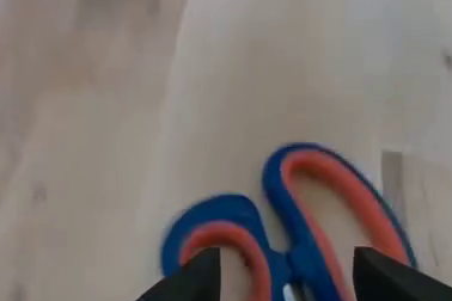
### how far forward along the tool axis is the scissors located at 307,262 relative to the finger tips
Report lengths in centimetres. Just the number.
1.8

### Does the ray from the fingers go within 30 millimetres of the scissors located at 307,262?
yes

